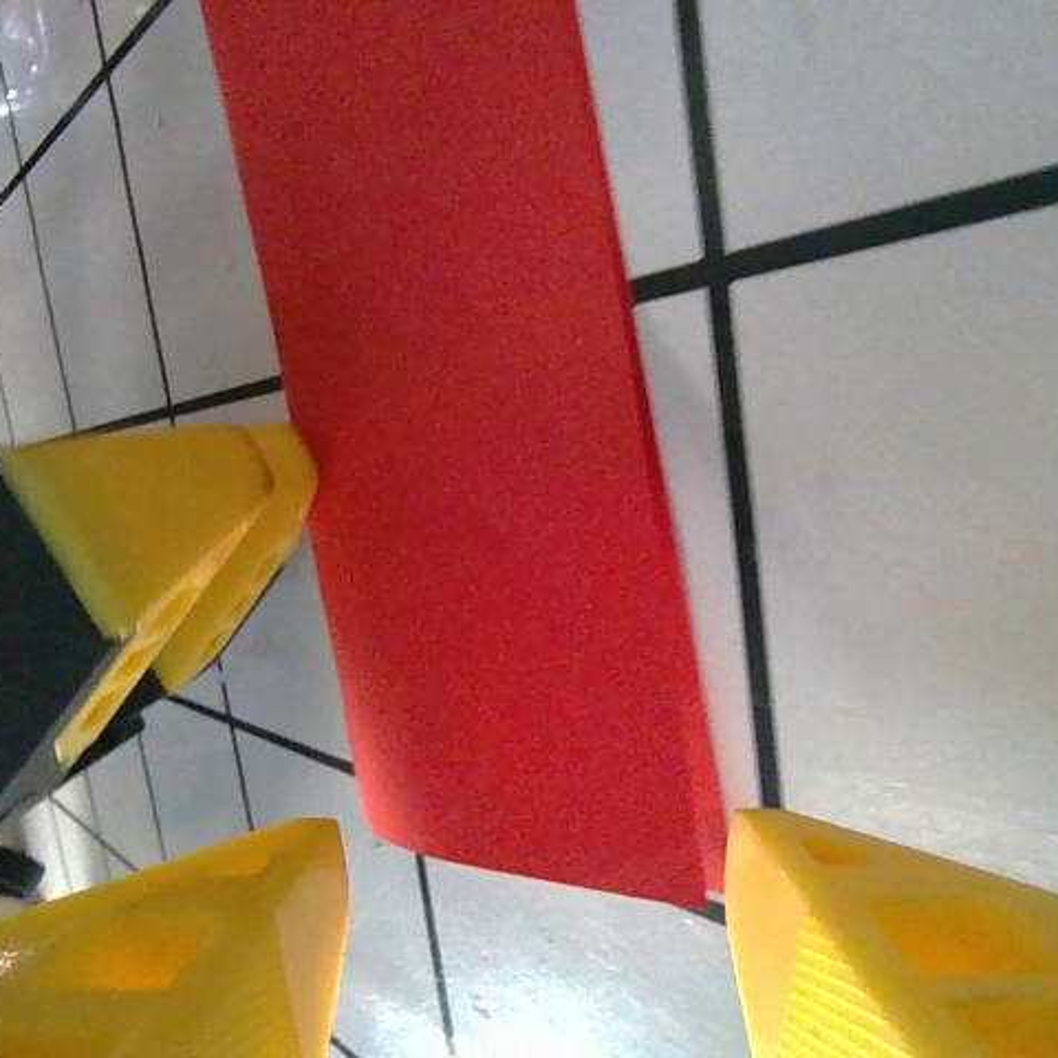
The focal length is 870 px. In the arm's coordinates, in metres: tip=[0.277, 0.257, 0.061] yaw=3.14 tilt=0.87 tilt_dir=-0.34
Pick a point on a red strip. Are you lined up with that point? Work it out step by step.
Red strip: at (417, 144)
Spot straight below the gripper: (787, 723)
Offset right in the picture: about -0.076 m
Offset up in the picture: about 0.091 m
Picture right, in the arm's axes = (cos(yaw), sin(yaw)) = (cos(3.14), sin(3.14)) = (-1.000, 0.002)
Picture up, in the arm's axes = (-sin(yaw), cos(yaw)) = (-0.002, -1.000)
Move = offset right * picture right + offset up * picture up = -0.076 * (-1.000, 0.002) + 0.091 * (-0.002, -1.000) = (0.076, -0.091) m
Goal = tip + move = (0.277, 0.257) + (0.076, -0.091) = (0.353, 0.166) m
Distance to move = sqrt(0.076^2 + (-0.091)^2) = 0.119 m
Lined up (within 0.02 m)? 0.119 >= 0.02, so no
